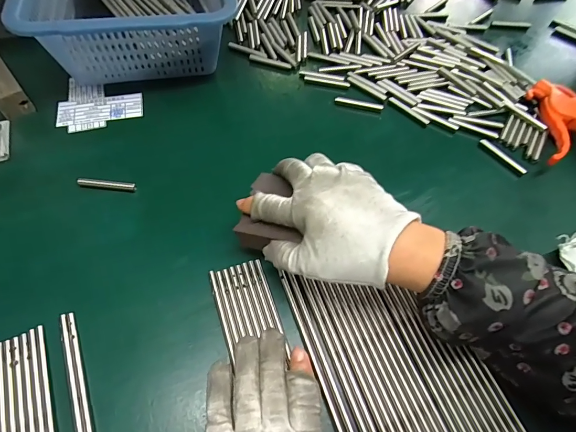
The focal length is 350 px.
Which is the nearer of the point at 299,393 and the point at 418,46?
the point at 299,393

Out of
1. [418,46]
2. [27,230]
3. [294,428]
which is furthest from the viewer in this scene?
[418,46]

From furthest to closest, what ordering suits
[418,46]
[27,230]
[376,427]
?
1. [418,46]
2. [27,230]
3. [376,427]

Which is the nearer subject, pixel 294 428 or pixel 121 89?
pixel 294 428

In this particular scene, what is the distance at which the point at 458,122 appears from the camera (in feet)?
1.380

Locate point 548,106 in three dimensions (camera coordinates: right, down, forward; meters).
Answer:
(0.305, -0.128, 0.416)

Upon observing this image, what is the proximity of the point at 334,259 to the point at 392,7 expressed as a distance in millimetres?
485

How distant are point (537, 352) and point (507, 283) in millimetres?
47

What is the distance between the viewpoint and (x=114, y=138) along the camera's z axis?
1.372 feet

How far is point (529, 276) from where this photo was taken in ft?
0.694

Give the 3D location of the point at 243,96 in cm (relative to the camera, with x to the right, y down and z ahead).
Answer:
(-5.9, -15.7, 46.4)

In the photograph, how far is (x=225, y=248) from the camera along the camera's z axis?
461mm

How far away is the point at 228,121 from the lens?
1.513 ft

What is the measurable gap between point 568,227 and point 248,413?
13.54 inches

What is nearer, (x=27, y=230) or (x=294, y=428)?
(x=294, y=428)

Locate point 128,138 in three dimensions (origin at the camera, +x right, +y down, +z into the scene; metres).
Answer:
(-0.191, -0.093, 0.426)

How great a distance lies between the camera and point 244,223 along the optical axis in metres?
0.300

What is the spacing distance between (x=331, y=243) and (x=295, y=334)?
97mm

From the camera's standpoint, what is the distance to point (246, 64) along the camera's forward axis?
0.474 m

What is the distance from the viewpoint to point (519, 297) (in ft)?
0.682

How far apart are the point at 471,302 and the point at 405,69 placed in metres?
0.361

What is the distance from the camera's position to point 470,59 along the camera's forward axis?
474 mm

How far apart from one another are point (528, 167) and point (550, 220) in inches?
2.74
